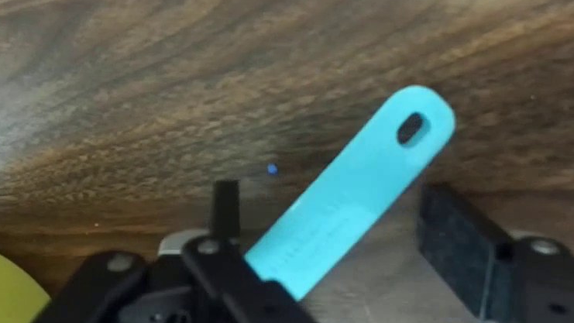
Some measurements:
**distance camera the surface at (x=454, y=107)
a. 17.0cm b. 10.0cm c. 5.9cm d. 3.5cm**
a

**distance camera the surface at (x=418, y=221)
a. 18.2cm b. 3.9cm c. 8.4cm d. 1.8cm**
a

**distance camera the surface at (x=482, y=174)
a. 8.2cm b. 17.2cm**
b

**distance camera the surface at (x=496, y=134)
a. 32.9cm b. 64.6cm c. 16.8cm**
c

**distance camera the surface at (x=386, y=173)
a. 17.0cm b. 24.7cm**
a

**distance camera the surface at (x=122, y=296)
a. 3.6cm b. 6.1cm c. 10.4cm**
c

